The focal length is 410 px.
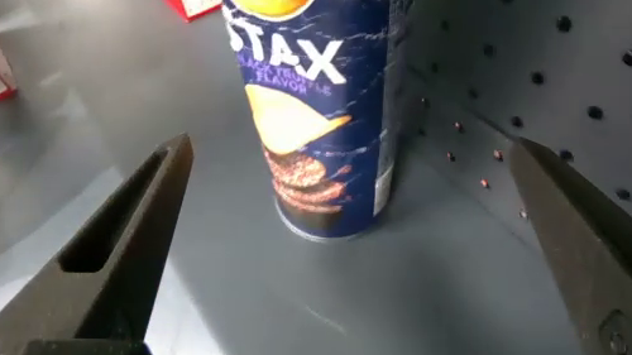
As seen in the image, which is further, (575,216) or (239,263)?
(239,263)

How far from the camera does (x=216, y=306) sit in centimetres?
21.9

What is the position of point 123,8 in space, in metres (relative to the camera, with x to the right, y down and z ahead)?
(-0.177, -0.156, 0.375)

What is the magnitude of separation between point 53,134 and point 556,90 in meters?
0.310

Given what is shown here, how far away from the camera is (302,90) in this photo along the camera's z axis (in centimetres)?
14.5

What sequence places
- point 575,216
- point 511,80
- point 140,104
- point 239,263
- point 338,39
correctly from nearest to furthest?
point 575,216 < point 338,39 < point 511,80 < point 239,263 < point 140,104

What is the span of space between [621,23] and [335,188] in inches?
4.80

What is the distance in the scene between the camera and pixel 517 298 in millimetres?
203

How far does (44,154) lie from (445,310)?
273mm

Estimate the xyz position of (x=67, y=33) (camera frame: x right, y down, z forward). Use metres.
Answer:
(-0.218, -0.127, 0.360)

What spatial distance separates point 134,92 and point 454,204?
240mm

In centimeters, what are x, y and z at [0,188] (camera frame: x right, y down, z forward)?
(-20.3, 0.7, 26.9)

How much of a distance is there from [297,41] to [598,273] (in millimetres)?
100

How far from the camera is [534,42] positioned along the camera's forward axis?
154mm

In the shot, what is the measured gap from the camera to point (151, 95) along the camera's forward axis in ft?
1.005

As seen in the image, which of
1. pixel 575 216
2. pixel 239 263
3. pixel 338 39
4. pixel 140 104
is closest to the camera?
pixel 575 216

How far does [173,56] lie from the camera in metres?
0.330

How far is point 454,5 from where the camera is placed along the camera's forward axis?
6.87 inches

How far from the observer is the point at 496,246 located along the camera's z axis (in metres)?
0.219

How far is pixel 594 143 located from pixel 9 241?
1.004 ft

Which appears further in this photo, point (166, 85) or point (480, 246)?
point (166, 85)

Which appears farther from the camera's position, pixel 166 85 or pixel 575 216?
pixel 166 85

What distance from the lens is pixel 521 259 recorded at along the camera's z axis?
21.3 centimetres
